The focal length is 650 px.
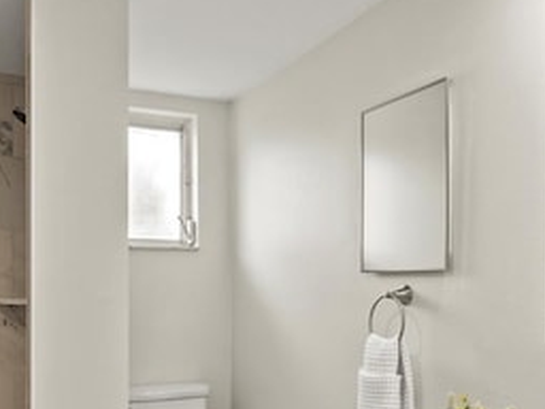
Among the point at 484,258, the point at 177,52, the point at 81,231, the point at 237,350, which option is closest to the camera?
the point at 484,258

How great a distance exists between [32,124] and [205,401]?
161 cm

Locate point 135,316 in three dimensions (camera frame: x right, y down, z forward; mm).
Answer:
(-675, 555, 3109)

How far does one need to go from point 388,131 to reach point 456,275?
561 mm

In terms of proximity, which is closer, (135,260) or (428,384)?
(428,384)

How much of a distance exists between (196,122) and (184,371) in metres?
1.27

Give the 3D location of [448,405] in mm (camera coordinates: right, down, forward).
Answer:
(488, 563, 1765)

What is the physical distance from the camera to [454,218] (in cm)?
182

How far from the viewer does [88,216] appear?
204 cm

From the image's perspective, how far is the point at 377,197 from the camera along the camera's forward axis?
217cm

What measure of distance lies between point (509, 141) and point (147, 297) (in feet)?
6.63

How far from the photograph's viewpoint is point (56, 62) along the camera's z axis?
2.04 metres

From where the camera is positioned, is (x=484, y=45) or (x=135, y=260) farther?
(x=135, y=260)

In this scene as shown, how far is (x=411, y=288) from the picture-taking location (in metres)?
1.99

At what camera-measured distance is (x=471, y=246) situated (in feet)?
5.76

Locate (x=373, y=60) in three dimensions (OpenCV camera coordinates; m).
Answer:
(0.34, -0.48, 2.26)

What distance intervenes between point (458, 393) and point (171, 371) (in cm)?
176

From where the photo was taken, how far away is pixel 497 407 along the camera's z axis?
5.34 ft

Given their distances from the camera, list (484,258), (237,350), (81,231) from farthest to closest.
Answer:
(237,350) > (81,231) > (484,258)

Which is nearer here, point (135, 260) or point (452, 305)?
point (452, 305)

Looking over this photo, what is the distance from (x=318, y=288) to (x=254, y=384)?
771mm

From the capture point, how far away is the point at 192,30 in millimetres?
2491

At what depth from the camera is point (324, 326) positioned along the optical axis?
2.49m
